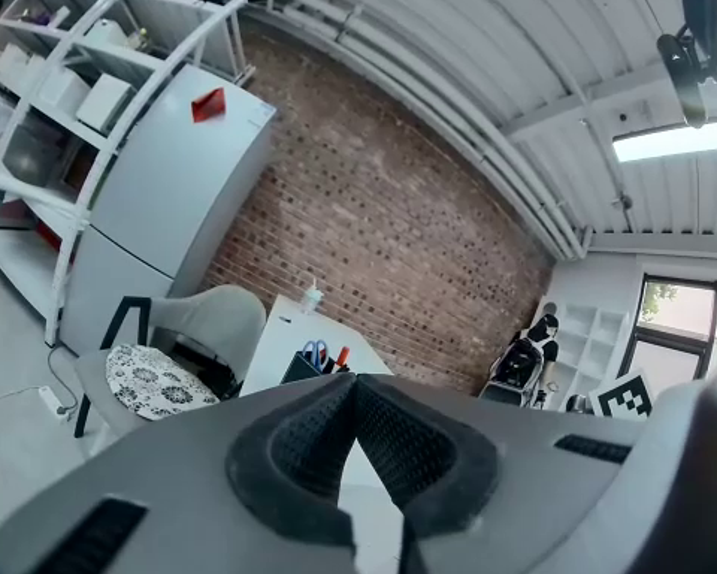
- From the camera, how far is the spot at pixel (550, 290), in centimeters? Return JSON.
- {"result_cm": 246.5}
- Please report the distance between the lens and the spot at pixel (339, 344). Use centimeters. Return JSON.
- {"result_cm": 106.3}
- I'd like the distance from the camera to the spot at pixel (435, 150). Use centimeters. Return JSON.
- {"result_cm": 168.4}
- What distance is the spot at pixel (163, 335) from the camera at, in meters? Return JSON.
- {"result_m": 0.934}
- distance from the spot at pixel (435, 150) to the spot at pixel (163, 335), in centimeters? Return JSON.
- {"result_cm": 232.5}
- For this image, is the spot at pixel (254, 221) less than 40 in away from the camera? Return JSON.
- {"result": false}
